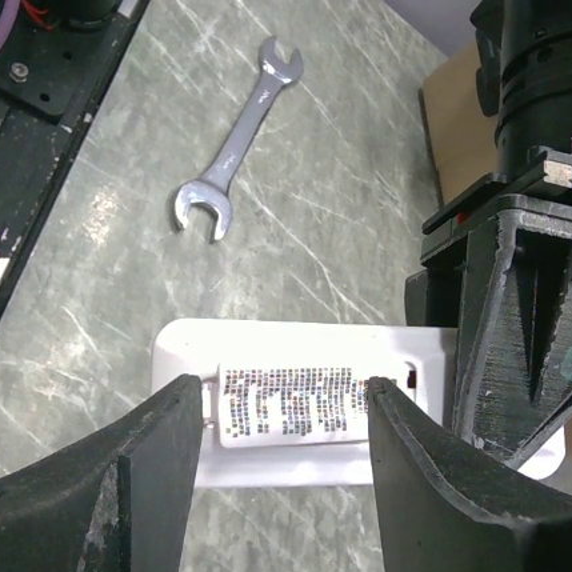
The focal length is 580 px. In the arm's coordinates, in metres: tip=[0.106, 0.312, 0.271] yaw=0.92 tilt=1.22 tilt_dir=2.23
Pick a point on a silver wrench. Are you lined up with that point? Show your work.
Silver wrench: pixel (204, 192)
Going straight down, the gripper lands at: (263, 393)
Offset right in the picture ~ 0.087 m, after correcting for the viewing angle (in raw pixels, the point is left of the landing spot)
Offset up in the picture ~ 0.192 m
Picture right, in the arm's axes = (cos(yaw), sin(yaw)) = (cos(0.92), sin(0.92)) = (0.606, 0.796)
Picture up, in the arm's axes = (-sin(yaw), cos(yaw)) = (-0.796, 0.606)
Move = offset right * picture right + offset up * picture up = 0.087 * (0.606, 0.796) + 0.192 * (-0.796, 0.606) = (-0.100, 0.186) m
New position = tip + move = (0.106, 0.312) + (-0.100, 0.186) = (0.006, 0.498) m
Length of the move = sqrt((-0.100)**2 + 0.186**2) = 0.211 m
Lined up (within 0.02 m)? 0.211 >= 0.02, so no
